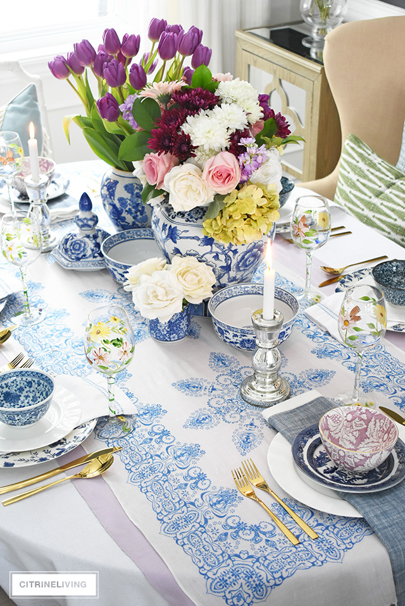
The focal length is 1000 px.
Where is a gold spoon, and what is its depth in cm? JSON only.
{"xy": [85, 472], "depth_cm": 148.4}
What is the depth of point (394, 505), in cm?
139.4
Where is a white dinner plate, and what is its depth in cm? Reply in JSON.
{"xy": [304, 483], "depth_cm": 144.1}
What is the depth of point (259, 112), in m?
1.721
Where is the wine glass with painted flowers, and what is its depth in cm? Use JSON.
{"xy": [111, 357], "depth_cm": 153.2}
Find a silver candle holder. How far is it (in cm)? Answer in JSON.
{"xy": [266, 364], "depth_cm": 161.8}
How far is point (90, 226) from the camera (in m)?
2.005
